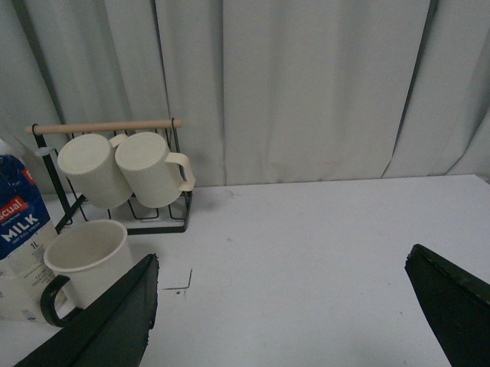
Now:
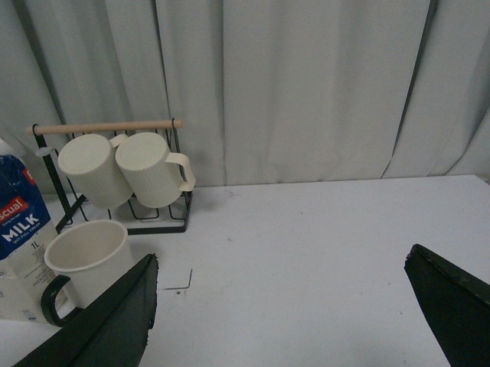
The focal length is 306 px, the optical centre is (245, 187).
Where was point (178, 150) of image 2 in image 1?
[177, 149]
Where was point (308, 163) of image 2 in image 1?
[308, 163]
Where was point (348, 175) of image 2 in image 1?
[348, 175]
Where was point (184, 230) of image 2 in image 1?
[184, 230]
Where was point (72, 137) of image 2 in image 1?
[71, 137]
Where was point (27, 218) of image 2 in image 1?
[27, 218]
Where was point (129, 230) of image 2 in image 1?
[129, 230]
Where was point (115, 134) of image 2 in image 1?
[114, 134]
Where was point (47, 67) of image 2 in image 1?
[47, 67]
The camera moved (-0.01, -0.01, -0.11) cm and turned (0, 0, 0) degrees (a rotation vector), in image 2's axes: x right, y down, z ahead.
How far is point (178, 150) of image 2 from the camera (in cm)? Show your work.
Same point in image 1: (177, 149)
Lens distortion: small
With the camera's turn undone = (177, 149) rotated by (0, 0, 0) degrees = (177, 149)
Disparity in x = 177 − 178 = -1 px, too small to triangulate
Estimated depth ≈ 50.8 cm
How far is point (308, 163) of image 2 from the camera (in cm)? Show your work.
Same point in image 1: (308, 163)
Lens distortion: small
With the camera's turn undone = (308, 163) rotated by (0, 0, 0) degrees = (308, 163)
Disparity in x = 308 − 308 = 0 px, too small to triangulate
Estimated depth ≈ 62.6 cm
